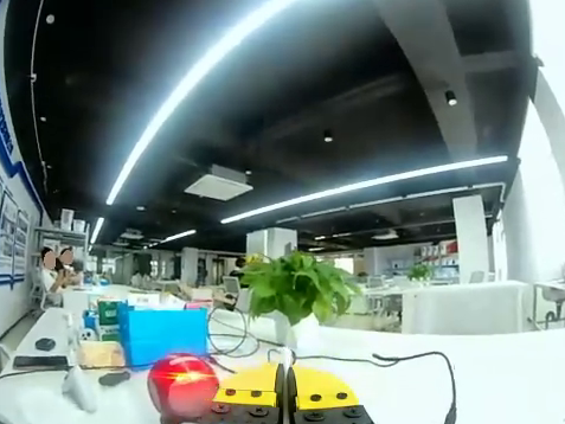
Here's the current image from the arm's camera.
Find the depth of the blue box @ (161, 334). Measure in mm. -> 489 millimeters
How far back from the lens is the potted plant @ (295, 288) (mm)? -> 682 millimeters
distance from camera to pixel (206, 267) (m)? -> 5.181 meters
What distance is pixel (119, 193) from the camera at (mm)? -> 4365 millimeters
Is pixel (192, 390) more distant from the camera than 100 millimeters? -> yes
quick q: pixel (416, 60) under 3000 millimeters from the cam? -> yes
